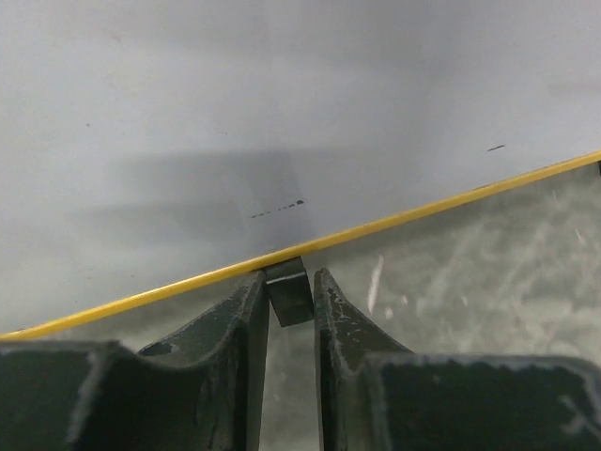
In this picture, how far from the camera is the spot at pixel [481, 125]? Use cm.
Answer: 15.0 cm from the camera.
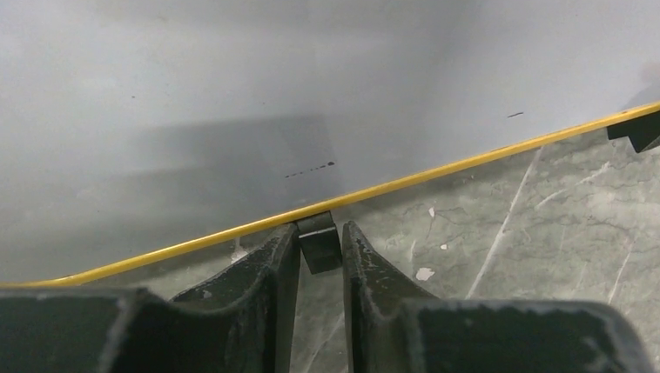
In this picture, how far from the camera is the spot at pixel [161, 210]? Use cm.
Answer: 13.5 cm from the camera.
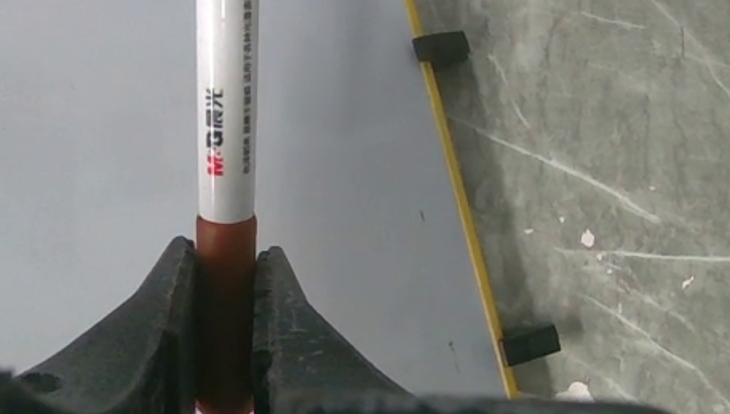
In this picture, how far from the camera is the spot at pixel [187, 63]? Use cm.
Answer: 31.3 cm from the camera.
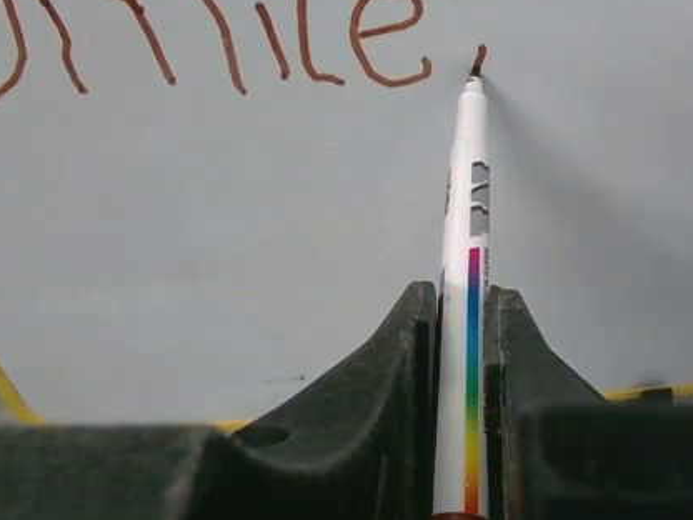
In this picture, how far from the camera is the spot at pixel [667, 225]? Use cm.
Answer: 23.3 cm from the camera.
